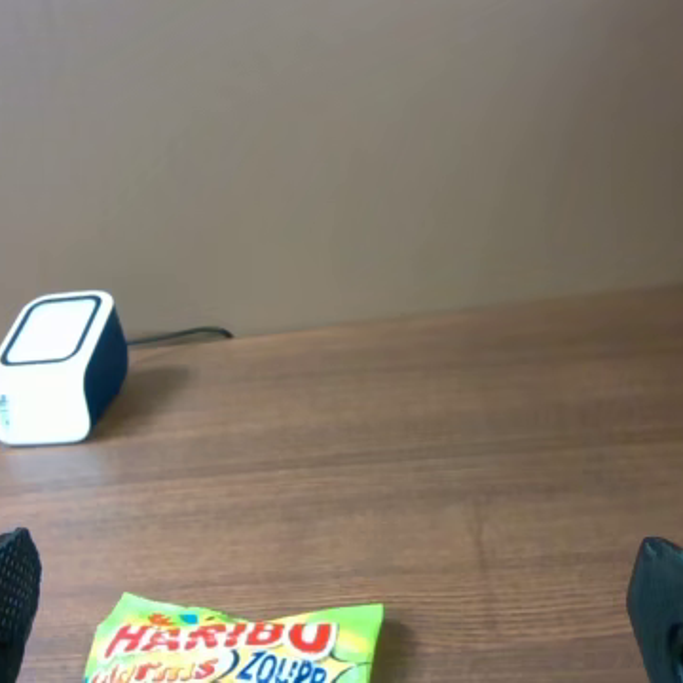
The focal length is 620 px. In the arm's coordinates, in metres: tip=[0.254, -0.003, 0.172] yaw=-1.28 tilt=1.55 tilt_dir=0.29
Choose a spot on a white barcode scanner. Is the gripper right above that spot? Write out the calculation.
White barcode scanner: pixel (59, 369)
Going straight down, the gripper lands: below the picture
Gap right in the picture ≈ -0.236 m
Gap up in the picture ≈ 0.351 m
Picture right, in the arm's axes = (cos(yaw), sin(yaw)) = (cos(-1.28), sin(-1.28)) = (0.287, -0.958)
Picture up, in the arm's axes = (-sin(yaw), cos(yaw)) = (0.958, 0.287)
Move = gap right × picture right + gap up × picture up = -0.236 × (0.287, -0.958) + 0.351 × (0.958, 0.287) = (0.269, 0.327) m
New position = tip + move = (0.254, -0.003) + (0.269, 0.327) = (0.523, 0.324) m
Distance to move = √(0.269² + 0.327²) = 0.423 m
Lined up (within 0.02 m)? 0.423 ≥ 0.02, so no
